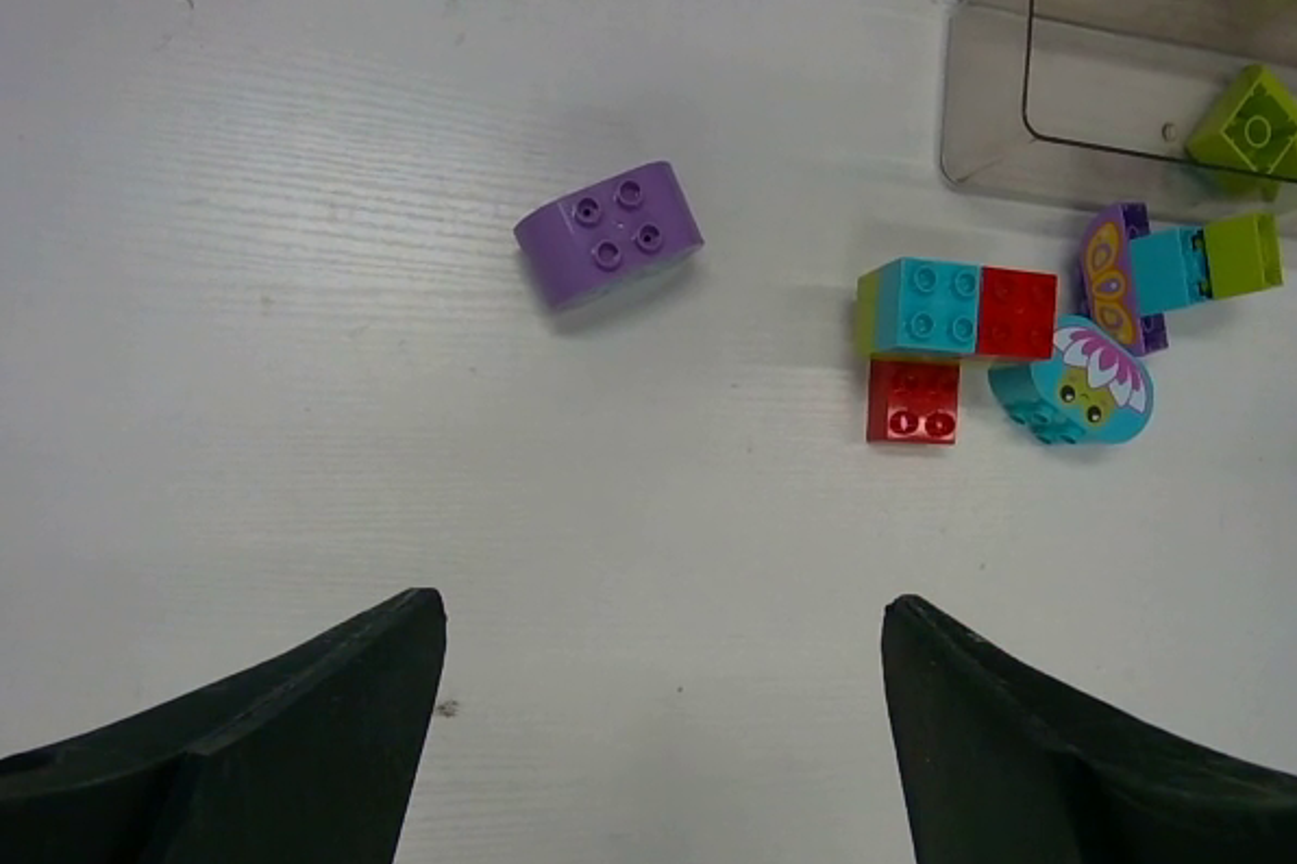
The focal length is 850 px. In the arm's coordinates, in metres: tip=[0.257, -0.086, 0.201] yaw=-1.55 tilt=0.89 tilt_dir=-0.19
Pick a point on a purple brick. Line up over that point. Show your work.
Purple brick: at (621, 229)
Going straight down, the gripper lands at: (555, 546)
Offset right in the picture ≈ 0.017 m
Offset up in the picture ≈ 0.112 m
Picture right, in the arm's axes = (cos(yaw), sin(yaw)) = (cos(-1.55), sin(-1.55)) = (0.021, -1.000)
Picture up, in the arm's axes = (-sin(yaw), cos(yaw)) = (1.000, 0.021)
Move = offset right × picture right + offset up × picture up = 0.017 × (0.021, -1.000) + 0.112 × (1.000, 0.021) = (0.112, -0.015) m
Goal = tip + move = (0.257, -0.086) + (0.112, -0.015) = (0.369, -0.101) m
Distance to move = √(0.112² + (-0.015)²) = 0.113 m
Lined up before the move (within 0.02 m)? 0.113 ≥ 0.02, so no
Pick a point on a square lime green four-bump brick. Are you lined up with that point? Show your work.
Square lime green four-bump brick: at (1241, 244)
Going straight down, the gripper lands at: (555, 546)
Offset right in the picture ≈ 0.271 m
Offset up in the picture ≈ 0.122 m
Picture right, in the arm's axes = (cos(yaw), sin(yaw)) = (cos(-1.55), sin(-1.55)) = (0.021, -1.000)
Picture up, in the arm's axes = (-sin(yaw), cos(yaw)) = (1.000, 0.021)
Move = offset right × picture right + offset up × picture up = 0.271 × (0.021, -1.000) + 0.122 × (1.000, 0.021) = (0.128, -0.268) m
Goal = tip + move = (0.257, -0.086) + (0.128, -0.268) = (0.385, -0.354) m
Distance to move = √(0.128² + (-0.268)²) = 0.297 m
Lined up (within 0.02 m)? 0.297 ≥ 0.02, so no
